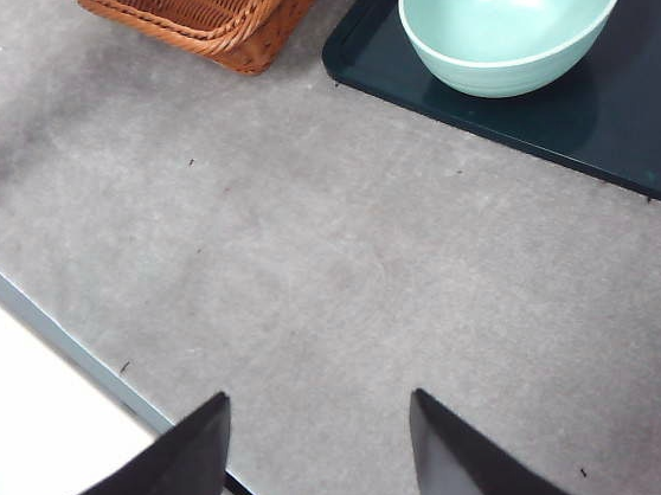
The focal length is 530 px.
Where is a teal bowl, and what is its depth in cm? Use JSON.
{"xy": [493, 47], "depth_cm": 34.8}
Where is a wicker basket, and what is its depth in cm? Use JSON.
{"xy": [238, 32], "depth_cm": 35.1}
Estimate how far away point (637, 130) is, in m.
0.302
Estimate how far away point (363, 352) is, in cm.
30.7
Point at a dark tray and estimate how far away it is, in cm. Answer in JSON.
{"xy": [609, 121], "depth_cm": 30.9}
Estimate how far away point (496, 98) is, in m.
0.339
